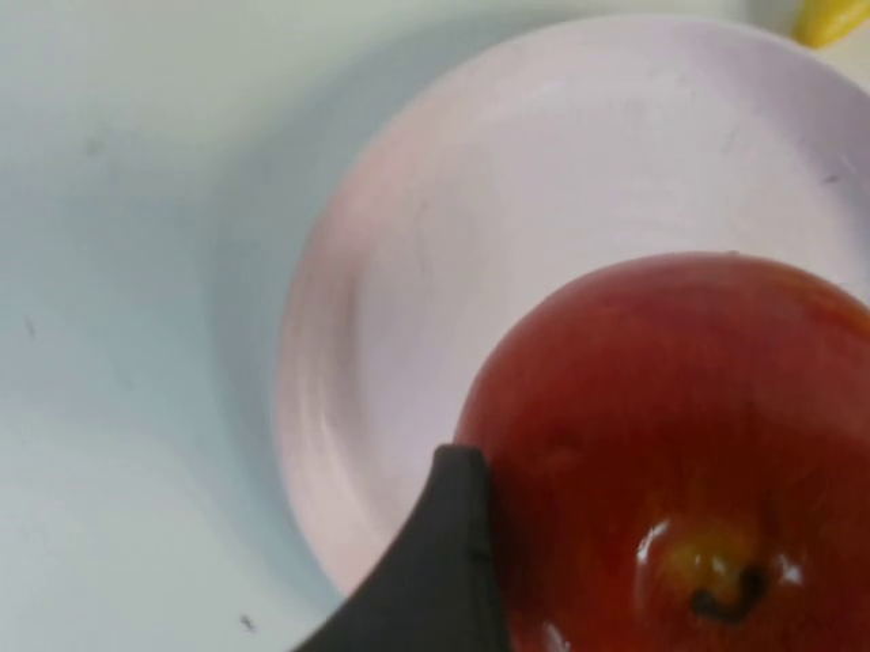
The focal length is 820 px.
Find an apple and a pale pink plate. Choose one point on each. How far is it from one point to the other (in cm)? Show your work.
Apple: pixel (669, 421), depth ≈ 9.4 cm
Pale pink plate: pixel (593, 143), depth ≈ 21.9 cm
Offset in the image plane ≈ 6.4 cm
Depth offset = 21.9 − 9.4 = 12.5 cm
Straight-line distance = √(offset in the image plane² + depth offset²) = √(6.4² + 12.5²) = 14.0 cm
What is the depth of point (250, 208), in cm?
22.3
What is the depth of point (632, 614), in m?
0.091
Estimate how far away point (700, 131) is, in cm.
21.9
